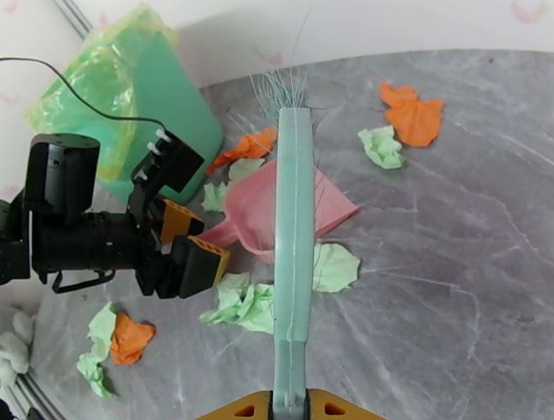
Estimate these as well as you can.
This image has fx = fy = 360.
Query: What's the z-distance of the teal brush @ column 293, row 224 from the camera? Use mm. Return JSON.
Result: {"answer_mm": 85}
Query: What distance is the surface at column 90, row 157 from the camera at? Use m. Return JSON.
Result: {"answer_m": 0.261}
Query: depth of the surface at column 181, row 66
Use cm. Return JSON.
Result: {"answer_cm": 48.1}
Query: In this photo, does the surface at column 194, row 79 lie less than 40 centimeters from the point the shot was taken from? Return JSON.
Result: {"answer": false}
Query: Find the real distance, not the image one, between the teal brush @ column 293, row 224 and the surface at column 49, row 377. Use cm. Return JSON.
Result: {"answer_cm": 59.7}
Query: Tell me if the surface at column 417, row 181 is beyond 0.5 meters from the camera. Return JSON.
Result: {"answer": false}
